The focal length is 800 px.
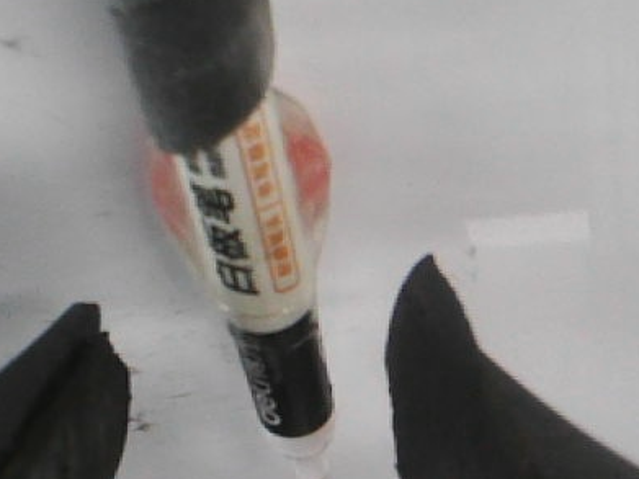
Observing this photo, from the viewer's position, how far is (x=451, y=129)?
0.443 feet

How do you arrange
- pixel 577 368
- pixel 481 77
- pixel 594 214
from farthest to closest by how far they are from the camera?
pixel 577 368
pixel 594 214
pixel 481 77

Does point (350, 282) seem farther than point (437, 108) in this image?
Yes

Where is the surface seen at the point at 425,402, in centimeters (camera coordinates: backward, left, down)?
(-11.1, -1.4, 2.2)

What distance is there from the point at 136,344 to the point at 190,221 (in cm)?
5.5

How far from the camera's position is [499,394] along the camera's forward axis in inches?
3.63

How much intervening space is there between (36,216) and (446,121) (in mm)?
73

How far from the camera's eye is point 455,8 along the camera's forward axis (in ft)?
0.39

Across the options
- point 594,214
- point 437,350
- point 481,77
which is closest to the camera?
point 437,350

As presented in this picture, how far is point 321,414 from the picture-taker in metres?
0.14

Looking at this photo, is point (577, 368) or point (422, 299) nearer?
point (422, 299)

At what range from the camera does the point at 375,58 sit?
0.12 metres

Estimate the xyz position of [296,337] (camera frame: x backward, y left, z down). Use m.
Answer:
(-0.130, 0.004, 0.016)

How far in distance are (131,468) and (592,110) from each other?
12.6 centimetres

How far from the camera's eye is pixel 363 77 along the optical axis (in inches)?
4.98

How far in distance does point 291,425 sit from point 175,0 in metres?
0.08

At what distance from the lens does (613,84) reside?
0.433ft

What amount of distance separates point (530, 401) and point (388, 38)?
0.191 feet

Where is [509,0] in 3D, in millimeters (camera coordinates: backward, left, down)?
(-120, -28, -36)

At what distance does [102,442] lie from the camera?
11.5 centimetres

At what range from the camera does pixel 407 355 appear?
0.12m

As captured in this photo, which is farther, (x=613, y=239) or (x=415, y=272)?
(x=613, y=239)

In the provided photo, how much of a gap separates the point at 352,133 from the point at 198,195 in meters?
0.04
